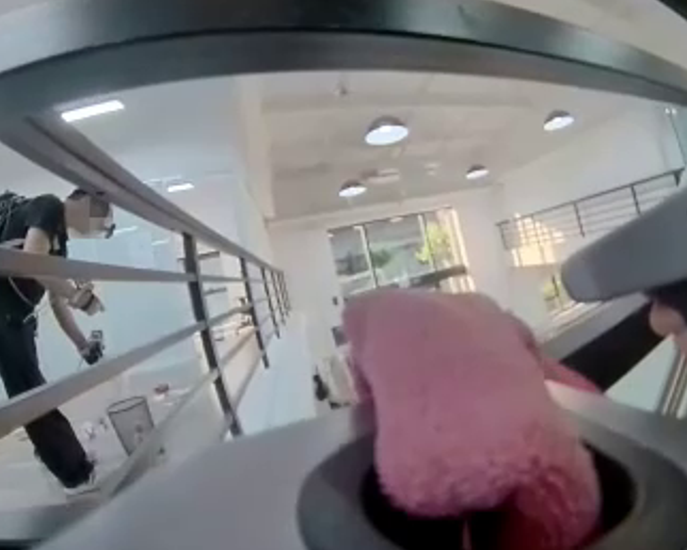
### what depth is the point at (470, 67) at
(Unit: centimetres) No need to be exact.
roughly 13 centimetres

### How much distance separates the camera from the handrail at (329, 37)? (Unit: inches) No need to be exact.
roughly 4 inches

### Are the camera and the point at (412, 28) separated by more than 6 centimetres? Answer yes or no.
yes

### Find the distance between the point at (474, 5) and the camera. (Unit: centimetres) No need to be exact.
roughly 11 centimetres

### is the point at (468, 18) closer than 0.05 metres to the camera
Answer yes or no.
no

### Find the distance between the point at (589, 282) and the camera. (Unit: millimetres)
roughly 106 millimetres

